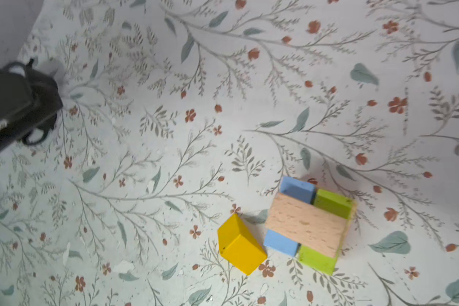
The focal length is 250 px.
Compared with the spot now at the image centre, does the lime green block @ [333, 203] slip out of the picture earlier or later when the camera turns right?
later

After a quarter turn counterclockwise, is the yellow block @ [240, 248] above or below the lime green block @ [333, 203]?
below

